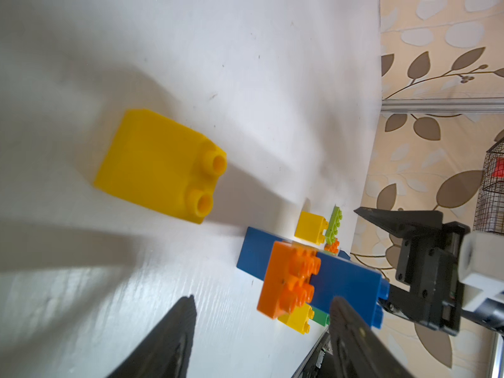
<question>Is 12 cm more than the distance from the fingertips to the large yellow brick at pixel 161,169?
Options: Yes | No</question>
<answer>Yes</answer>
